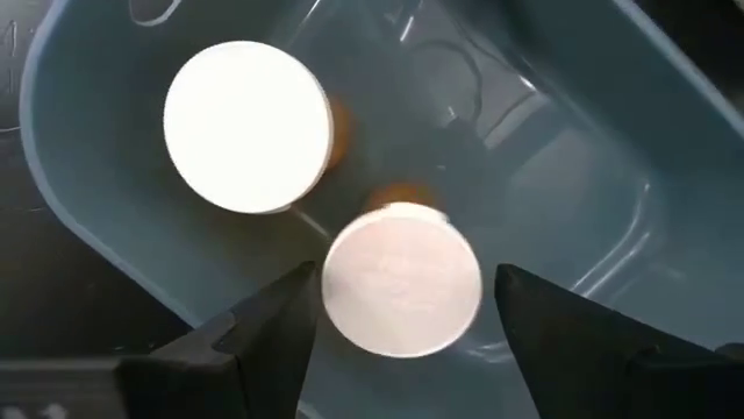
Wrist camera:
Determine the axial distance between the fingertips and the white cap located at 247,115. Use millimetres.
About 6 mm.
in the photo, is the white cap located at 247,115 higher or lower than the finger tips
Higher.
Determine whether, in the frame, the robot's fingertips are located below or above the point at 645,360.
Above.
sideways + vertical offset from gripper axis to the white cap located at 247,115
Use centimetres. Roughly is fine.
4 cm to the left, 5 cm up.
